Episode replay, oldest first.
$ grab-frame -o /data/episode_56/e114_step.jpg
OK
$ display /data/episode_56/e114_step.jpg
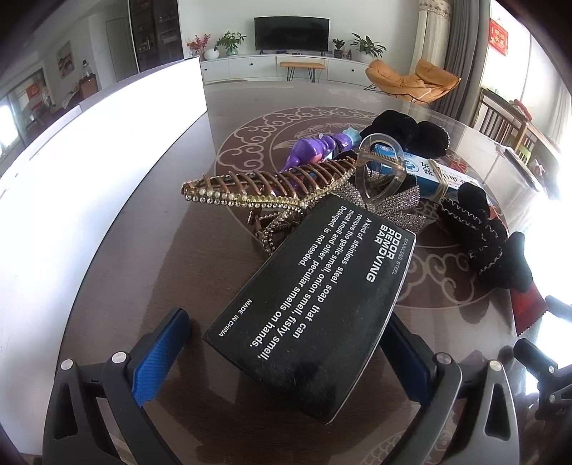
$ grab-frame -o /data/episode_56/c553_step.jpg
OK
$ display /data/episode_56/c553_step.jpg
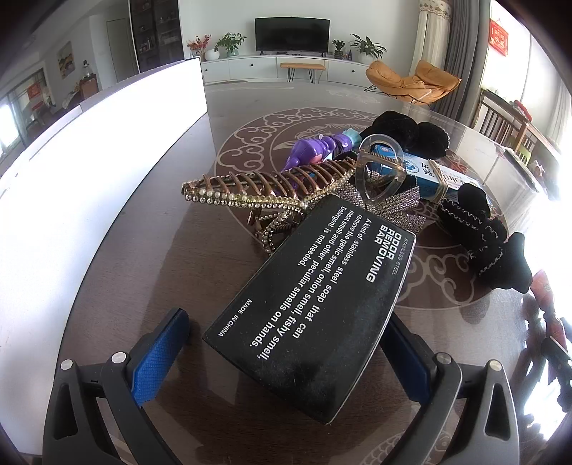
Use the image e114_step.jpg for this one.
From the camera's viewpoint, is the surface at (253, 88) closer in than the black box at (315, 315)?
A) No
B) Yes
A
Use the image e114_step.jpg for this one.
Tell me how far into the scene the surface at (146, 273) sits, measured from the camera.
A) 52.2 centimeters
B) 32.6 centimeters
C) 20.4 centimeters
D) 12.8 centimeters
D
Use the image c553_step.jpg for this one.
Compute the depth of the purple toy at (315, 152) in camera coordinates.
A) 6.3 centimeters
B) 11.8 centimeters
B
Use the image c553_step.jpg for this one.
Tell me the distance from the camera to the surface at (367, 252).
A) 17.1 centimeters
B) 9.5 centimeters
B
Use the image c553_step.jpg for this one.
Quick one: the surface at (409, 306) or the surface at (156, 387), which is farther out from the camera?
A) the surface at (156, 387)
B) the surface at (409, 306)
B
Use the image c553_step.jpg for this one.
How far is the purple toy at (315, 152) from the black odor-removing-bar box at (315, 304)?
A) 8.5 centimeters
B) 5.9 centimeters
A
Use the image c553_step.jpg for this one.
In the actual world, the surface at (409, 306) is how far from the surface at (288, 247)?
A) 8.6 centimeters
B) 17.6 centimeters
A
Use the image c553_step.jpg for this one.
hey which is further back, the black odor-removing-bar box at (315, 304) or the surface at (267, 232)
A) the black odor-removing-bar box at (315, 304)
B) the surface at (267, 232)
B
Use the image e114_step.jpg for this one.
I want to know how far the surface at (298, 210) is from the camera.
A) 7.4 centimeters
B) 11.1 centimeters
B
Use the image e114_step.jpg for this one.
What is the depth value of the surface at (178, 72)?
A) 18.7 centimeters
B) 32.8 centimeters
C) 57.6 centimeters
A
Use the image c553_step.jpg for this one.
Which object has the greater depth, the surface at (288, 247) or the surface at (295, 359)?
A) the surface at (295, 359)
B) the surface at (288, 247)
B
